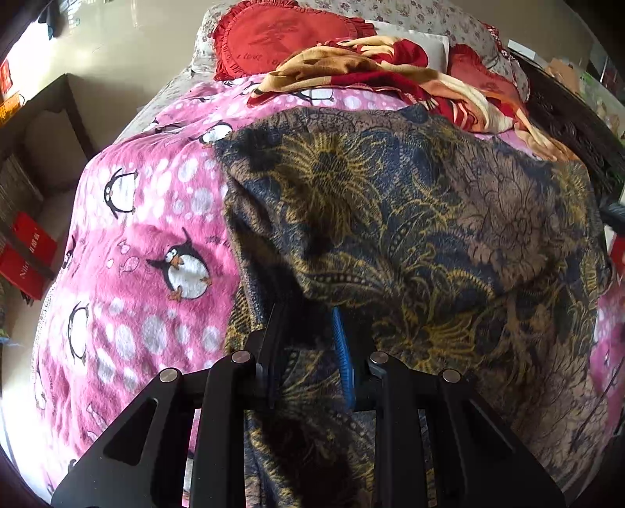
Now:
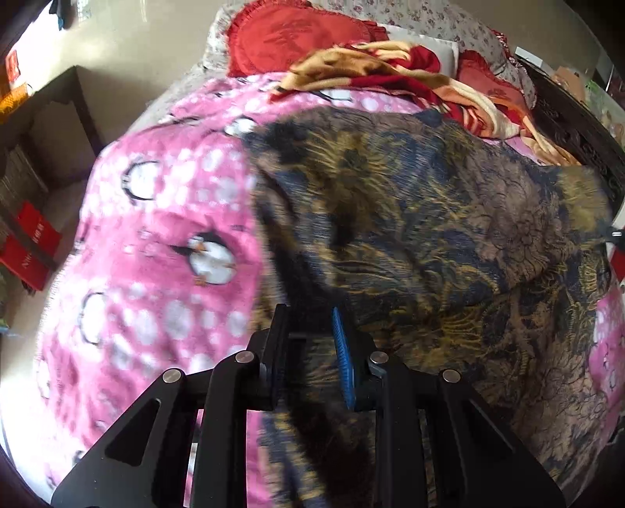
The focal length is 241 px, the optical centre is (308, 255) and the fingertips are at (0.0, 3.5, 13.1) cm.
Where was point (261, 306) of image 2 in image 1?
[236, 320]
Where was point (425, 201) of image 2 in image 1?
[409, 203]
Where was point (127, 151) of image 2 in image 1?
[109, 163]
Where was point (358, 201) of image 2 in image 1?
[336, 206]
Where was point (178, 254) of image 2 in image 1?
[155, 269]
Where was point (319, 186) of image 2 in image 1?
[292, 194]
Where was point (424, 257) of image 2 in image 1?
[410, 263]
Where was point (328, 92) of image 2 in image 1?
[308, 92]
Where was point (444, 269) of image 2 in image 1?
[432, 274]
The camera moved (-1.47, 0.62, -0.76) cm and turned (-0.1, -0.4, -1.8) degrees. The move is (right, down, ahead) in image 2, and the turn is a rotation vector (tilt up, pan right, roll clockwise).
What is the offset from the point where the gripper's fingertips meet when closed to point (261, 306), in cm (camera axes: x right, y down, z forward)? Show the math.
Match in image 1: (236, 320)
Lens distortion: too large to triangulate
Estimated depth ≈ 14.0 cm
Right of the camera = (x − centre x) × depth ÷ focal length = (261 − 308) × 14.0 ÷ 241 = -2.7 cm
Down from the camera = (y − centre y) × depth ÷ focal length = (306 − 255) × 14.0 ÷ 241 = 3.0 cm
Offset = (right, down, depth) − fingertips = (-2.7, 3.0, 14.0) − (0.0, 3.5, 13.1) = (-2.7, -0.5, 0.9) cm
If I closed now, would that point be between the fingertips? maybe
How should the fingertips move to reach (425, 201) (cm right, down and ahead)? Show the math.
Match in image 1: (409, 203)
Lens distortion: too large to triangulate
Estimated depth ≈ 16.4 cm
Right of the camera ≈ 8.8 cm
Down from the camera ≈ -4.1 cm
Offset = (right, down, depth) − fingertips = (8.8, -4.1, 16.4) − (0.0, 3.5, 13.1) = (8.8, -7.6, 3.3) cm
If I closed now, would that point be between the fingertips? no
